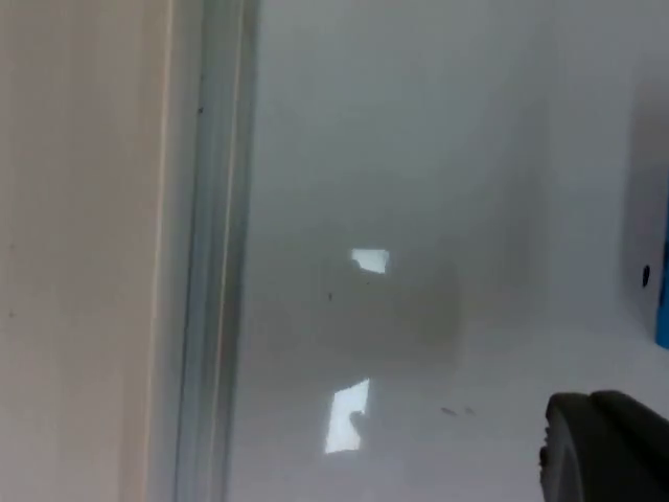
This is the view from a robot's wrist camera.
So is the surface at [440, 43] further from the camera than 7 cm, would you say?
A) No
B) Yes
Answer:
B
camera to the surface at [589, 362] distance pls
A) 17.1 cm
B) 8.5 cm
Answer:
A
which is nearer, the surface at [161, 74] or the surface at [540, 235]
A) the surface at [540, 235]
B) the surface at [161, 74]
Answer:
B
Is the surface at [132, 199] or is the surface at [550, 287] the farther one from the camera?
A) the surface at [132, 199]
B) the surface at [550, 287]
Answer:
B
Determine the distance from the surface at [135, 310] to the surface at [550, 287].
A) 4.7 cm
B) 10.1 cm
C) 6.9 cm
Answer:
B
From where this photo was taken, how far away is the surface at [135, 310]?
A) 13.2 cm
B) 8.6 cm
C) 3.7 cm
D) 5.6 cm
Answer:
A
